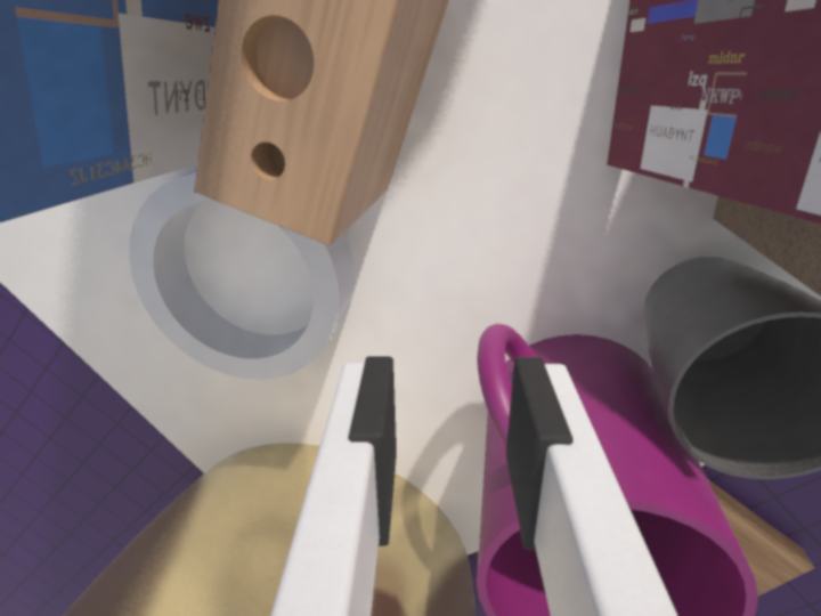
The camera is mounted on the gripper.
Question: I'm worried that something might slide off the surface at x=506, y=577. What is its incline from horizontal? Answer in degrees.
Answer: 90

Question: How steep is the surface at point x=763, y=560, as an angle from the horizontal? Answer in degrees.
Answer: 0

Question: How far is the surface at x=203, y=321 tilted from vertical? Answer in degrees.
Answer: 0

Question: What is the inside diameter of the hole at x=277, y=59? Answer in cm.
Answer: 1.9

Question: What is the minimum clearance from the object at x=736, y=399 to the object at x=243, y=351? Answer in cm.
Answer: 12.5

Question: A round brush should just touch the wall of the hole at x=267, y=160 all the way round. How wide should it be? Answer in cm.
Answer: 1.0

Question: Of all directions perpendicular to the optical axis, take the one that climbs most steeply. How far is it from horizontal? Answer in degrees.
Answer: 27

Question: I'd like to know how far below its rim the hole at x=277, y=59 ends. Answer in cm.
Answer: 0.9

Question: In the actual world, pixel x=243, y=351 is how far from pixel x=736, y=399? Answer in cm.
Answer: 21.4

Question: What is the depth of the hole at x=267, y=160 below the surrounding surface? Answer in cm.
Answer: 1.4

